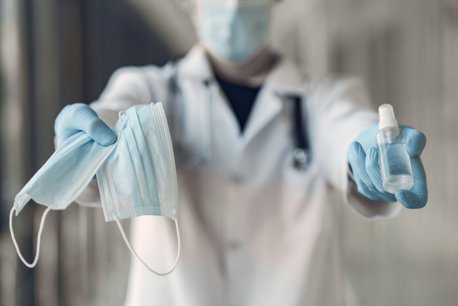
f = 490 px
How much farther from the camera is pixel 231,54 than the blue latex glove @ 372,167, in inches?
12.2
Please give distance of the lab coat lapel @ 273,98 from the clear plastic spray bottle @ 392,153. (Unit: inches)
14.3
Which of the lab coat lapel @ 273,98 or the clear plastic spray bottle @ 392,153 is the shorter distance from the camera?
clear plastic spray bottle
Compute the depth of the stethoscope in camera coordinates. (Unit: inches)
35.5
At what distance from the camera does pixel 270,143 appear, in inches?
36.4
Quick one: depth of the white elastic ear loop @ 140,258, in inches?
26.1
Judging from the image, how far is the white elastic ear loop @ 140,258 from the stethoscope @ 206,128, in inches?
12.4
